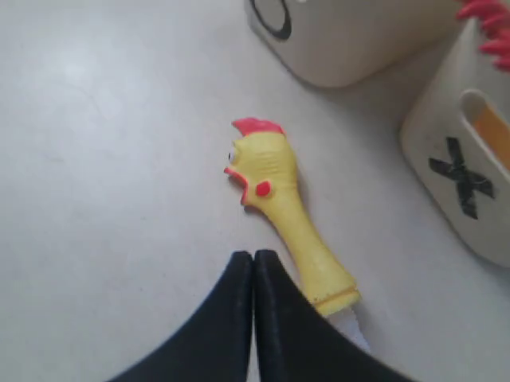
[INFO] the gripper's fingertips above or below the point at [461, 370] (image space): above
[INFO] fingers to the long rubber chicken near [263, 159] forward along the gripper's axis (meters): 0.190
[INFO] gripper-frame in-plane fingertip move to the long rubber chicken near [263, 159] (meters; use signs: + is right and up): [0.010, -0.025]
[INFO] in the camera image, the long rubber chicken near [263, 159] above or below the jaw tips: above
